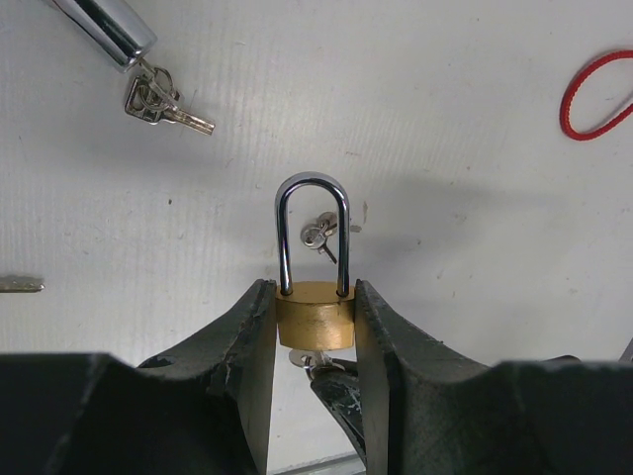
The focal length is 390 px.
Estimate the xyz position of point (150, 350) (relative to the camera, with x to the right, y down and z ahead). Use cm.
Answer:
(-9.9, 6.5, 23.0)

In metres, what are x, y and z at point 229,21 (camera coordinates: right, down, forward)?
(-0.040, -0.101, 0.177)

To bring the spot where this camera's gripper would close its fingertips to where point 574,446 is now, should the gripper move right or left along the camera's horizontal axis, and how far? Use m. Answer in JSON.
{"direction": "right", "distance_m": 0.019}

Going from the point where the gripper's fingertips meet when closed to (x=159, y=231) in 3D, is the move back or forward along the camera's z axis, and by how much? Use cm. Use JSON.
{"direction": "forward", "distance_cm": 5.4}

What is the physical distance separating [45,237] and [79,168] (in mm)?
38

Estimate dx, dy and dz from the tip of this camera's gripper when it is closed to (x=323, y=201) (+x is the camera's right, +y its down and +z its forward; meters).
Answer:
(0.004, -0.042, 0.088)

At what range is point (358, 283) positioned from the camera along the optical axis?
0.451 ft

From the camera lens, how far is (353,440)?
0.172 m

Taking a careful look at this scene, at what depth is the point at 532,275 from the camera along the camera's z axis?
362 mm

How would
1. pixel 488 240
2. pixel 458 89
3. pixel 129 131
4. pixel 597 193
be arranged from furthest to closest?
1. pixel 597 193
2. pixel 488 240
3. pixel 458 89
4. pixel 129 131

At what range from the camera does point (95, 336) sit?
21.2 centimetres

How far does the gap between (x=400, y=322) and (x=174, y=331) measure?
0.172 meters

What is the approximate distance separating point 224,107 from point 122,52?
0.172 ft

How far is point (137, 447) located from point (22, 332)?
8.14 inches

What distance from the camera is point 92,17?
0.140m

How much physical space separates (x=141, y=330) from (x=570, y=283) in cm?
40.2

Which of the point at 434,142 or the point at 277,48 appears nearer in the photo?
the point at 277,48

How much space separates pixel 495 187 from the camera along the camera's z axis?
293 millimetres

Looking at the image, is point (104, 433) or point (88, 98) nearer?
point (104, 433)

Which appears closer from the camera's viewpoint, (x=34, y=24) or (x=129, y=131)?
(x=34, y=24)

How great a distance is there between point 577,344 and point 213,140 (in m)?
0.483

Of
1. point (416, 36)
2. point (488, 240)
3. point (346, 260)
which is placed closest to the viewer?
point (346, 260)

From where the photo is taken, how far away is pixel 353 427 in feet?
0.553

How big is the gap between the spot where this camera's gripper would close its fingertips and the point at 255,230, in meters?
0.088

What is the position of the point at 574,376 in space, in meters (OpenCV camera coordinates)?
(0.022, 0.011, 0.032)

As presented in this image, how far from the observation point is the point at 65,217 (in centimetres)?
18.2

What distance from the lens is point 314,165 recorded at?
224 millimetres
